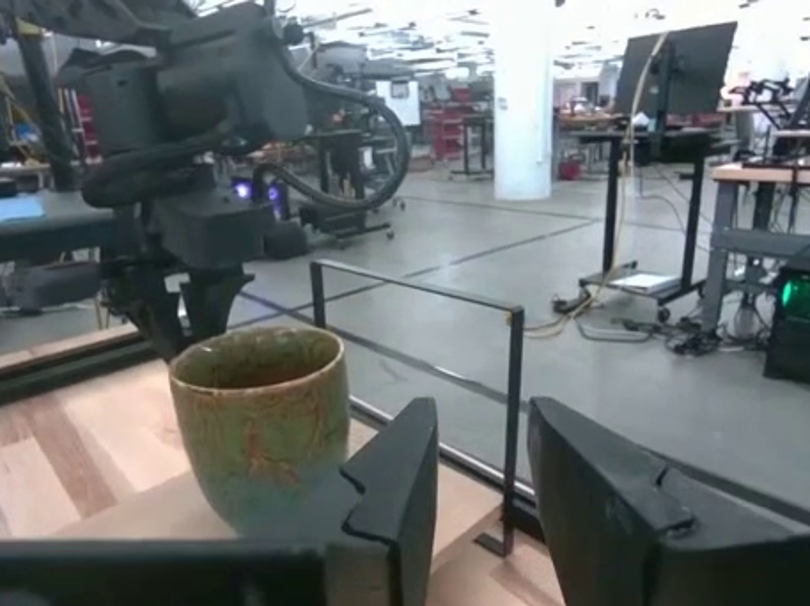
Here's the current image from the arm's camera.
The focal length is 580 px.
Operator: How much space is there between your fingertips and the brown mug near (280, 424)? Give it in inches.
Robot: ~9.2in
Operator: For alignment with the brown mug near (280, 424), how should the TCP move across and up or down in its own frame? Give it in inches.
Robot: 3.6in left and 4.4in down
